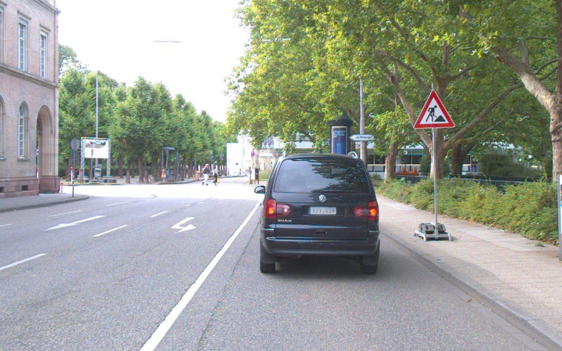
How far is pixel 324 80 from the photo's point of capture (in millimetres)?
39153

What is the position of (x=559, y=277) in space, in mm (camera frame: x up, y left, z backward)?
(-1259, -3609, -8564)

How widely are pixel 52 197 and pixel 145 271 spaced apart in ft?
88.5

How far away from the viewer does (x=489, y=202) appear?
16238mm

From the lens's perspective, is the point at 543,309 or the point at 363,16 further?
the point at 363,16

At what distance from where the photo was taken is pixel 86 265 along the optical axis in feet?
33.9

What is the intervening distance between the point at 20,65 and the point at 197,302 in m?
30.4

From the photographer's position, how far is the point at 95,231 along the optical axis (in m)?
15.6

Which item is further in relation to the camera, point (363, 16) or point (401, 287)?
point (363, 16)

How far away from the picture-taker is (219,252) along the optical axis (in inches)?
480

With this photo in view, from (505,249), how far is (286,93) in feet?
104

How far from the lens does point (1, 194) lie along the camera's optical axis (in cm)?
3149

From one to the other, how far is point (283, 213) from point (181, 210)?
15.9m

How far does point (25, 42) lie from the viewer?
35077mm

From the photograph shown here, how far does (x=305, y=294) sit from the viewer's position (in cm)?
821

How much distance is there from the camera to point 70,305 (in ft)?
24.0

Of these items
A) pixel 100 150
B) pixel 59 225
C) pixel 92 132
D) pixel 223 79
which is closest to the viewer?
pixel 59 225

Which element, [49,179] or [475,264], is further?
[49,179]

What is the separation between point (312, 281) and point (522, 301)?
2.91m

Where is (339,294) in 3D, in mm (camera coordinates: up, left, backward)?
(-1383, -718, -8146)

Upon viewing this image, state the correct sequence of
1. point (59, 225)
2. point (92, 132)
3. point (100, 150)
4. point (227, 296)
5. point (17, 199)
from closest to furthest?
1. point (227, 296)
2. point (59, 225)
3. point (17, 199)
4. point (100, 150)
5. point (92, 132)

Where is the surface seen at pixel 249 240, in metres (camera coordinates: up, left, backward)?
(-1.32, 0.68, -14.33)

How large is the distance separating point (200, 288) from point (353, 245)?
2.07 metres
